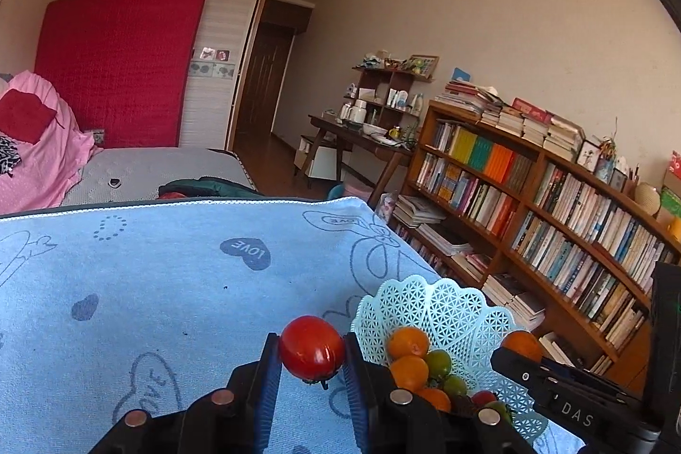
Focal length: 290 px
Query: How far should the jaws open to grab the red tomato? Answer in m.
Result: 0.027m
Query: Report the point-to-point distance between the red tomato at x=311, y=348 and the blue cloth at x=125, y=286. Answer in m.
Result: 0.257m
